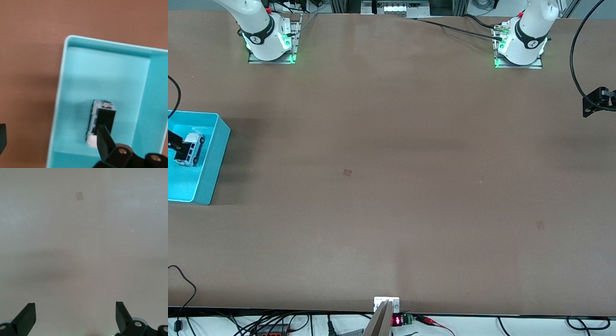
To line up with the jeep at 101,115, the gripper must shift right.
In my own camera frame, to point at the bin at 121,45 I have to go up.
To reach the bin at 121,45, the hand has to go right.
The range from the camera to the jeep at 101,115 is 37 centimetres.
The bin at 121,45 appears at a camera distance of 32 centimetres.
